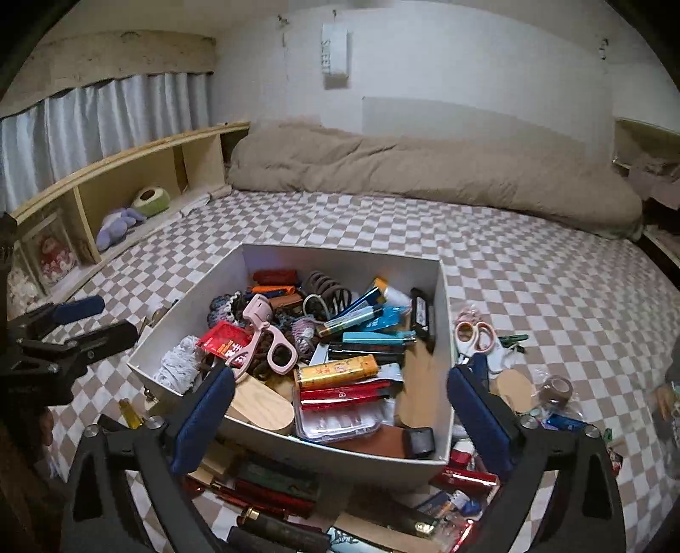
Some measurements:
- measured depth of the wooden block at [264, 408]: 20.8cm
- more distant of the surface at [233, 345] / the surface at [230, 309]: The surface at [230, 309]
- straight-line distance the surface at [296, 423] to the wooden block at [264, 408]: 3.1cm
- farthest of the white box at [340, 255] and the surface at [130, 295]: The surface at [130, 295]
